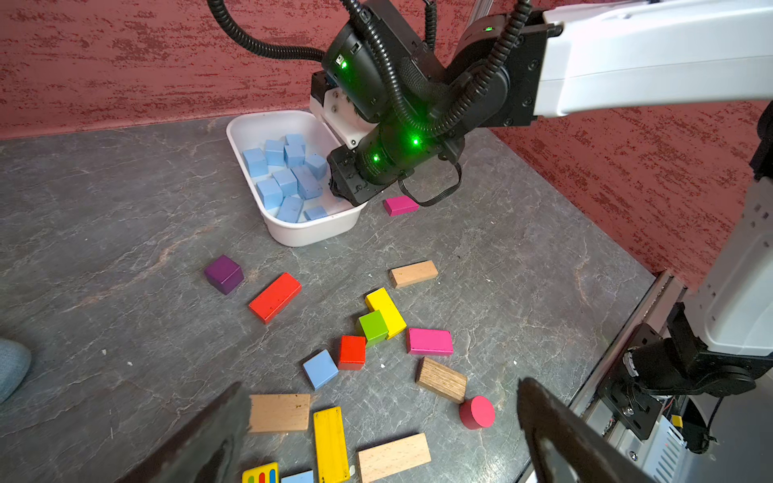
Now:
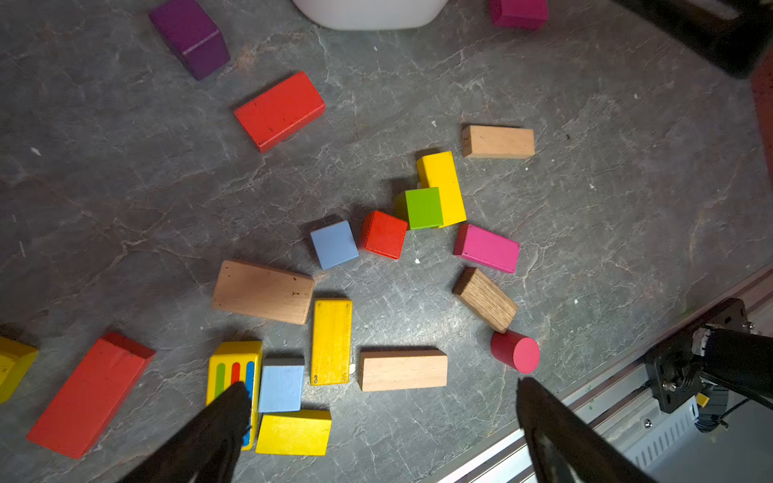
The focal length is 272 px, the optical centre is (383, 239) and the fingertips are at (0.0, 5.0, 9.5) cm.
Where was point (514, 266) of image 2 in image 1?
[451, 347]
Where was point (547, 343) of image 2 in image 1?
[507, 403]
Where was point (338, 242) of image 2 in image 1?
[322, 365]
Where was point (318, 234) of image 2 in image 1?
[308, 364]
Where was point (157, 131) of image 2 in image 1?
[202, 330]
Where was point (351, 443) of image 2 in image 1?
out of view
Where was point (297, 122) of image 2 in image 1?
[286, 299]
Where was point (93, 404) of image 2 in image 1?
out of view
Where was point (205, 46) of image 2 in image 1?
[232, 276]
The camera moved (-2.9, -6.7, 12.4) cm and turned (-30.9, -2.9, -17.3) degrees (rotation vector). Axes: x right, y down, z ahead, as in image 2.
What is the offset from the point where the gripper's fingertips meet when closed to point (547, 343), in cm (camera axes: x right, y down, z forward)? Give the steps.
In image 1: (507, 403)
Lens distortion: small
Without the rotation = (507, 403) rotated by (30.9, 2.9, 17.3) degrees = (475, 269)
Disparity in y = 269 - 343 = -74 px
Pixels from centre = 269 - 239 = 30 px
Depth = (focal length * move down - pixels from centre * move ahead) / disparity = (272 * (-6.7) - 30 * 12.4) / (-74) = (-1822.4 - 372) / (-74) = -2194.4 / (-74) = 29.7 cm
Right of the camera ~ 18.0 cm
Down from the camera ~ 10.6 cm
From the fingertips = (right, down, depth) - fingertips = (18.0, 10.6, 29.7) - (0.0, 5.0, 9.5) = (18.0, 5.6, 20.2) cm
Between the fingers? no
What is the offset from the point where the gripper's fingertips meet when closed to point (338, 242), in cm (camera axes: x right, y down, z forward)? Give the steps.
In image 1: (322, 365)
Lens distortion: small, but non-square pixels can throw off triangulation
Depth ~ 21.1 cm
Right of the camera = (x - centre x) * depth / focal length = (338 - 383) * 21.1 / 272 = -3.5 cm
Down from the camera = (y - centre y) * depth / focal length = (242 - 239) * 21.1 / 272 = 0.2 cm
From the fingertips = (right, down, depth) - fingertips = (-3.5, 0.2, 21.1) - (0.0, 5.0, 9.5) = (-3.5, -4.8, 11.6) cm
Between the fingers? no
